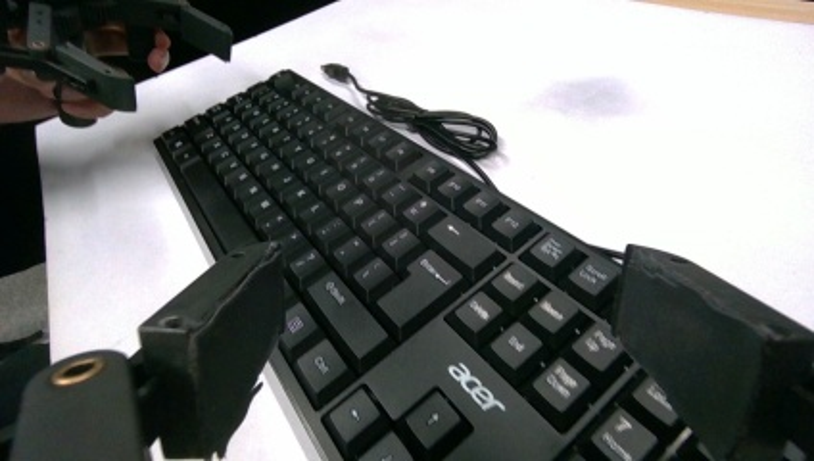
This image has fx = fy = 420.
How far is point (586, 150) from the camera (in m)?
0.239
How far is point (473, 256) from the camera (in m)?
0.175
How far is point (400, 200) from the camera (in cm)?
21.0
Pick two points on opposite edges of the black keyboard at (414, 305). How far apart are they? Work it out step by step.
Actual span ≈ 13.1 cm
Edges: (278, 378), (559, 228)
Span in pixels = √((559 − 278)² + (378 − 228)²) = 319 px
